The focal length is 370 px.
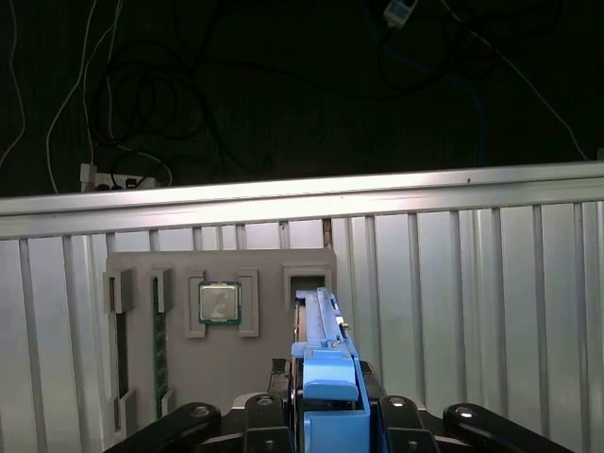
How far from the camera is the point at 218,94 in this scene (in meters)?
1.16

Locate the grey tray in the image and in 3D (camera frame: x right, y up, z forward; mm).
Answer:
(269, 269), at (-29, -34, 337)

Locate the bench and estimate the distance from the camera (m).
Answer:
(491, 283), 0.351 m

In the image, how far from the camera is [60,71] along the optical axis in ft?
3.81

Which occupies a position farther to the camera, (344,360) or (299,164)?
(299,164)

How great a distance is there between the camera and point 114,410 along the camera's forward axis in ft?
1.04

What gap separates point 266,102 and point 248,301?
0.96m

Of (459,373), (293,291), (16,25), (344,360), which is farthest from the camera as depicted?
(16,25)

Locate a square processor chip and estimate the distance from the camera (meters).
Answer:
(219,303), 0.325 meters

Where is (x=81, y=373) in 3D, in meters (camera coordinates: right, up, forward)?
(-0.206, -0.132, 0.344)

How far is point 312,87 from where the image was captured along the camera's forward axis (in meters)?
1.16

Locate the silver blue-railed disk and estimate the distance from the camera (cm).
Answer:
[321, 330], 17.0 cm

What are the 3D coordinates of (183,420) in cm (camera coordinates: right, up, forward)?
(-3.1, -5.0, 9.8)

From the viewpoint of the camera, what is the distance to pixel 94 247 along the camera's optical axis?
340mm

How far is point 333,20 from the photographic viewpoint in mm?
1152

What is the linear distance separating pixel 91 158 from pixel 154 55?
0.38 m

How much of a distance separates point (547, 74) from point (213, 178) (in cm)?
111.4

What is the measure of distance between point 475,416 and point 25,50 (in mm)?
1530

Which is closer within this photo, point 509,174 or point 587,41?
point 509,174

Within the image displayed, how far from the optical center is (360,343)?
0.35 m

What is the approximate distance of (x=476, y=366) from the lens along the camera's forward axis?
13.92 inches
